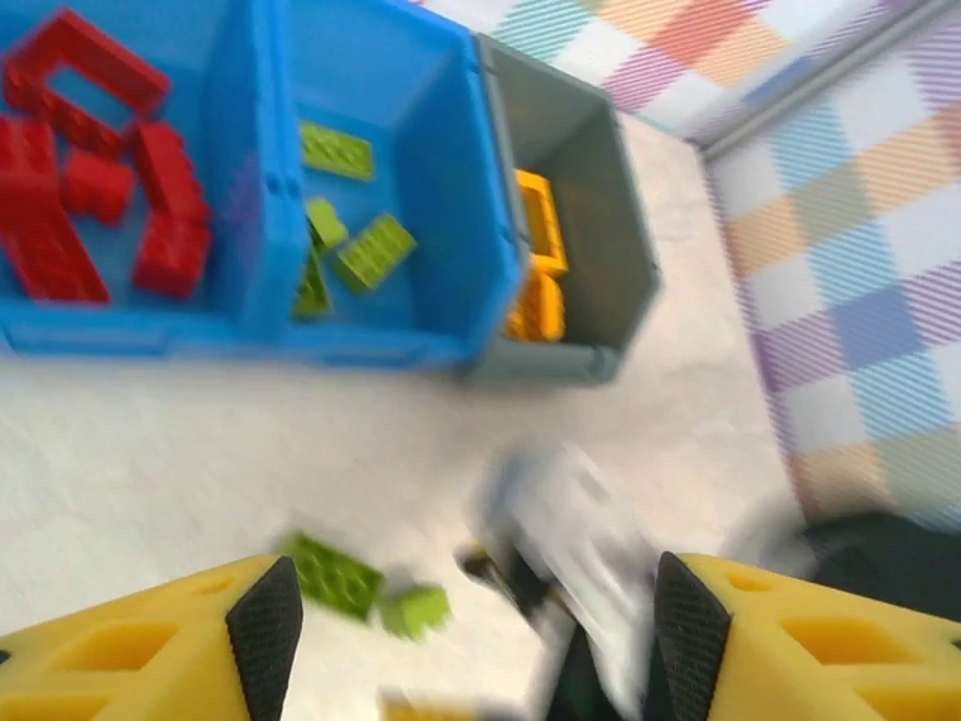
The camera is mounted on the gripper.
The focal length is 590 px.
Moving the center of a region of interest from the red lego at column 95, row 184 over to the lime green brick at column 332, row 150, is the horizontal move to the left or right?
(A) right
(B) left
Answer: (A)
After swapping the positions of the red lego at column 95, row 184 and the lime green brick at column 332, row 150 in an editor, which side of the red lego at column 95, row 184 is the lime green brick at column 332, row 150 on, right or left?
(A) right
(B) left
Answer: (B)
